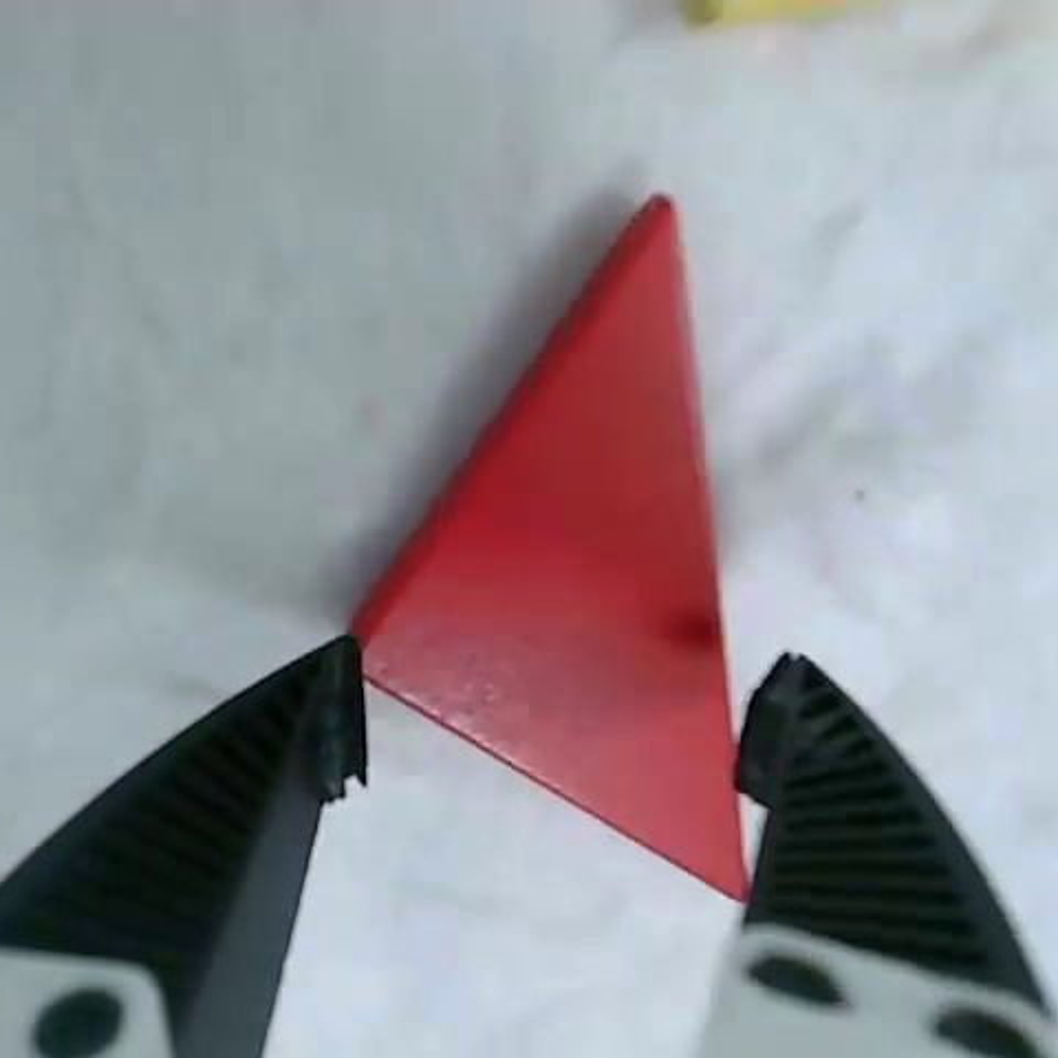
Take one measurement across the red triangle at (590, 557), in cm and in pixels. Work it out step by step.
Physical span ≈ 4.2 cm
Opposite edges: (384, 577), (713, 546)
Span in pixels = √((713 − 384)² + (577 − 546)²) = 330 px
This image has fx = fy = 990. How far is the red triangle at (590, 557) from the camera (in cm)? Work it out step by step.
Distance = focal length × physical span ÷ span in pixels = 990 × 4.2 ÷ 330 = 12.6 cm
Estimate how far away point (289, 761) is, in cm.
10.2
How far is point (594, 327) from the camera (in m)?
0.117
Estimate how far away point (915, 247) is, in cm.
12.1
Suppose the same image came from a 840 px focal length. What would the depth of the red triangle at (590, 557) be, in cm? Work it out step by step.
Distance = focal length × physical span ÷ span in pixels = 840 × 4.2 ÷ 330 = 10.7 cm
